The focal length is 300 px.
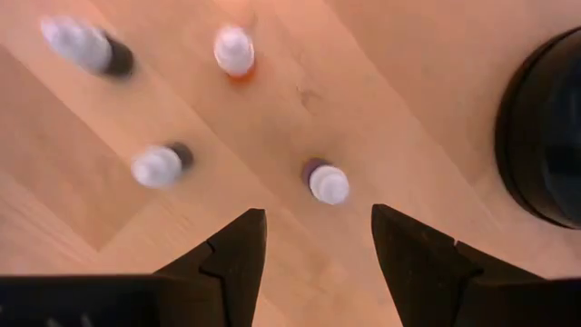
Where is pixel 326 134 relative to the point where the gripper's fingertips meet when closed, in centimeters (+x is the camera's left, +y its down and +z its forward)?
(-1.0, -3.6, 6.2)

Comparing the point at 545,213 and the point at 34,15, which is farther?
the point at 545,213

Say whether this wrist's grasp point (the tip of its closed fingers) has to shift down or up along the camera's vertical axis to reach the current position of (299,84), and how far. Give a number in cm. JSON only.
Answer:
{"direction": "up", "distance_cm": 6.4}

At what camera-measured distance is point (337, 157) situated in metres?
0.174

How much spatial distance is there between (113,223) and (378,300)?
16.7 cm

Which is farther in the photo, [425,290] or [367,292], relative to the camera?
[367,292]

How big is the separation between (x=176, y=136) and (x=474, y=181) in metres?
0.185

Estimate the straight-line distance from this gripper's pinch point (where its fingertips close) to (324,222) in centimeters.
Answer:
7.2

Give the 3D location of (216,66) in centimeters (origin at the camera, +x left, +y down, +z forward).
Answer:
(4.0, -5.3, 15.8)

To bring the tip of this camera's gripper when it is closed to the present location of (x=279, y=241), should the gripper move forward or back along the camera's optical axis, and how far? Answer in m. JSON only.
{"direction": "forward", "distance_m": 0.067}

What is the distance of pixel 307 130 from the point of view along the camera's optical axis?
16.9 centimetres

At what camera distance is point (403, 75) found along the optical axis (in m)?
0.172

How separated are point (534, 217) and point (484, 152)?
6.1cm

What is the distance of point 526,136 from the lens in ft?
0.559

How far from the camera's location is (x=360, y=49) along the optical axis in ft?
0.547

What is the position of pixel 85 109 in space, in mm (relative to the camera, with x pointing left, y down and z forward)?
(107, -29, 152)

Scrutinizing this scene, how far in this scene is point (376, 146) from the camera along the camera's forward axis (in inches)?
6.92

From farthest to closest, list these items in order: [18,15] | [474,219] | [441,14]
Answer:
[474,219] > [441,14] > [18,15]

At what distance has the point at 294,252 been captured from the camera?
0.178 metres

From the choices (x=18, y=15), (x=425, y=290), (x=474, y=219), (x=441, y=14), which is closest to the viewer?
(x=425, y=290)

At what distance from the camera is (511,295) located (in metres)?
0.048

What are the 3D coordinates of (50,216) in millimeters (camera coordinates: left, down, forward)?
(131, 28, 157)

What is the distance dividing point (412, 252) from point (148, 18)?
16.2 centimetres

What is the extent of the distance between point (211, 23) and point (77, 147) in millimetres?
97

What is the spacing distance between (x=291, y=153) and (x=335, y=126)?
0.030m

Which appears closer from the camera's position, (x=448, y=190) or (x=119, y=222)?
(x=119, y=222)

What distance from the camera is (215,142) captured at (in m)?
0.163
